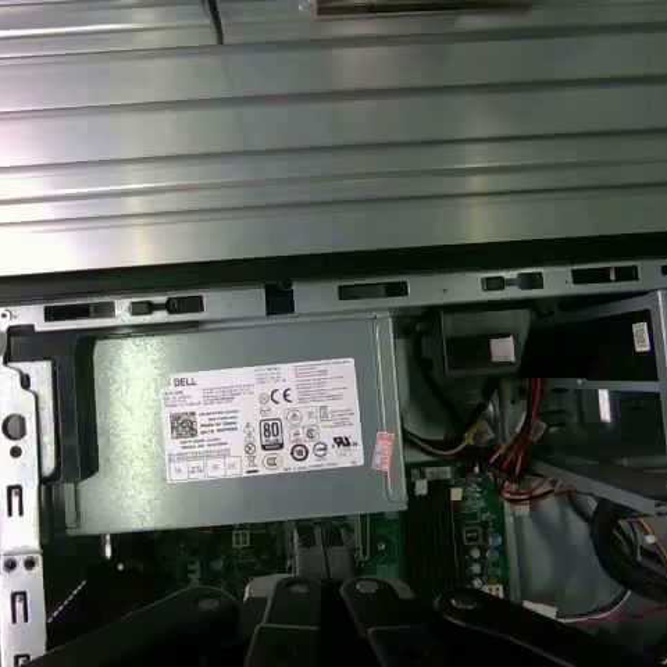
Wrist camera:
estimated width of the white sticker near <282, 417>:
1.6 inches
real length of the white sticker near <282, 417>:
3.0 inches
